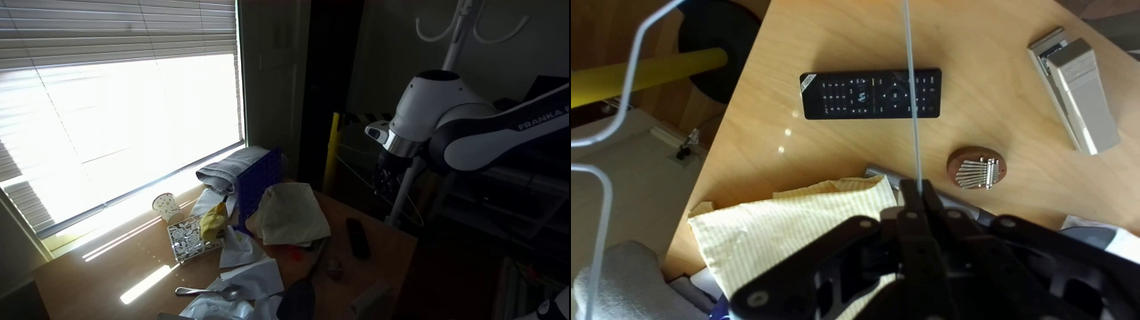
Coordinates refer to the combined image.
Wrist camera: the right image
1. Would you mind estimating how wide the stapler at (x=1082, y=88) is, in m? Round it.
0.06 meters
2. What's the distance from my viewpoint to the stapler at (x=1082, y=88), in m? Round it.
0.31 meters
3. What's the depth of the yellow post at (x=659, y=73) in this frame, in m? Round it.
0.87 meters
